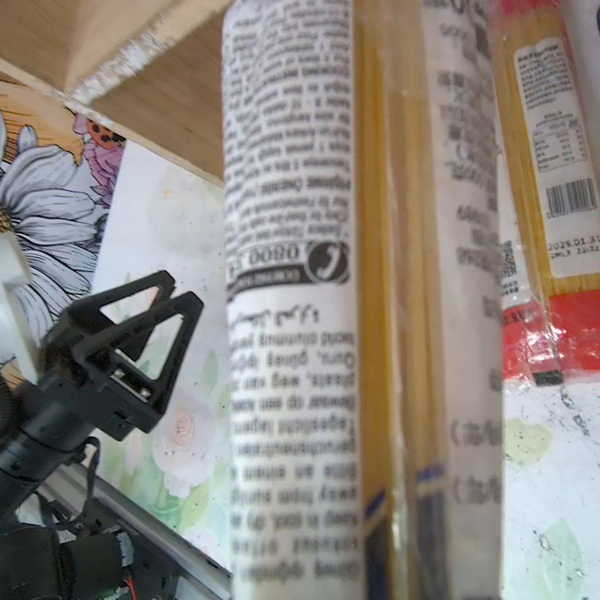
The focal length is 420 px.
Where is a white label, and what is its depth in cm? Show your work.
Location: (580, 254)
Opposite edges: (538, 42), (583, 274)
Apparent size = sqrt((583 - 538)^2 + (274 - 42)^2) = 236 px
True size: about 16.0 cm
Distance from the camera = focal length * true size / apparent size = 420 * 16.0 / 236 = 28.5 cm
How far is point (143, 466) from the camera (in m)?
0.510
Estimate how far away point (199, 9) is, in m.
0.205
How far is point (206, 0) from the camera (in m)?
0.200
